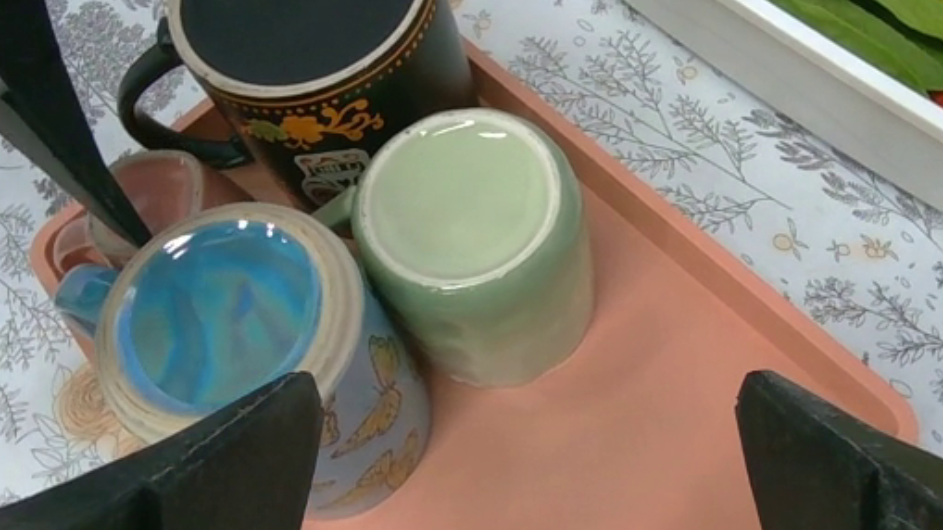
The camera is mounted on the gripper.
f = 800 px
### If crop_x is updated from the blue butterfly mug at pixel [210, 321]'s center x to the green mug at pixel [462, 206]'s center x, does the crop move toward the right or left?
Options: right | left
right

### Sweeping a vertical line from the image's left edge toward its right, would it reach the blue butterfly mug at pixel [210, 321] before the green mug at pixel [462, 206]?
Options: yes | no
yes

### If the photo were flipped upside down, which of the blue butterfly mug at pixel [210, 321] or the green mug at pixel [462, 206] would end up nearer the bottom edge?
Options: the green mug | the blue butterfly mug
the green mug

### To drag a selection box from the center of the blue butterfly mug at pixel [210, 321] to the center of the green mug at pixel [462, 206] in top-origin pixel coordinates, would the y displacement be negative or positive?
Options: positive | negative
negative

